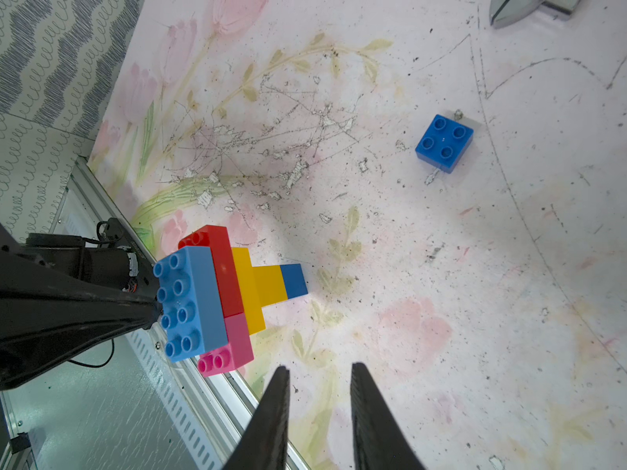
* **range to the red toy block seen at (225, 293):** 0.19 m.
* **point (598, 136) / the red toy block seen at (225, 293) distance:** 0.28 m.
* **point (112, 124) depth value:** 0.50 m.
* **point (598, 136) observed depth:** 0.18 m.
* **lens-to-point (341, 290) distance:** 0.26 m.
* **shallower of point (557, 59) and point (187, 27):** Point (557, 59).
